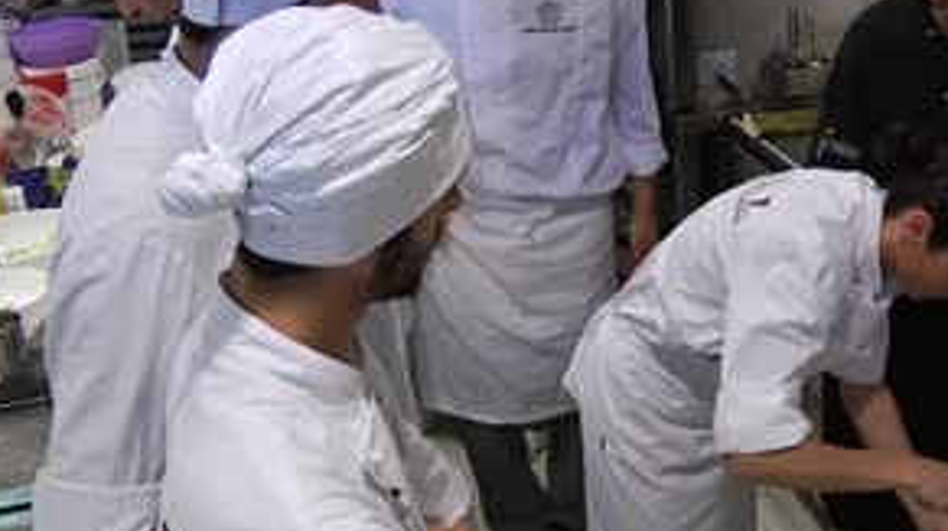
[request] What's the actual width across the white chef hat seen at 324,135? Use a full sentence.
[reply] The true width of the white chef hat seen at 324,135 is 0.26 m.
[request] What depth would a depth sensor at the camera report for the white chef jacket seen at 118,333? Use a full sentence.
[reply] From the look of it, the white chef jacket seen at 118,333 is 1.65 m from the camera.
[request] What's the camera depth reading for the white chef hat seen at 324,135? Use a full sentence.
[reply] Measured from the camera, the white chef hat seen at 324,135 is 1.54 m away.
